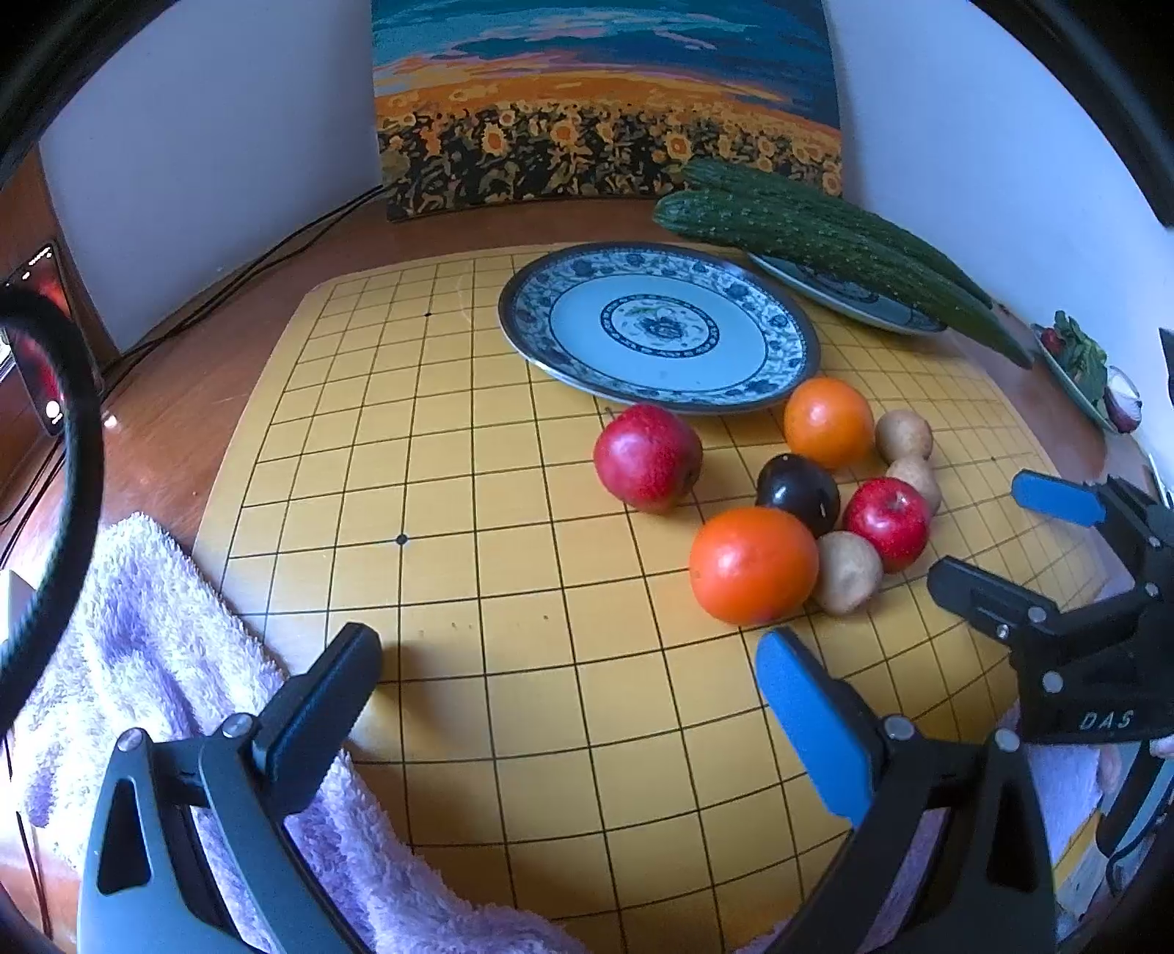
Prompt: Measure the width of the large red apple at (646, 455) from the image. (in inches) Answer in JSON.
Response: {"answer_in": 1.2}

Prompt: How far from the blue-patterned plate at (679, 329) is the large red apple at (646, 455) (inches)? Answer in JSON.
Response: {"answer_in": 4.2}

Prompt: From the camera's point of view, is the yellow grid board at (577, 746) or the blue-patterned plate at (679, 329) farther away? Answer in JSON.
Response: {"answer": "blue-patterned plate"}

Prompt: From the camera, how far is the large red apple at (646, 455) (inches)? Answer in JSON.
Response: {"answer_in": 4.7}

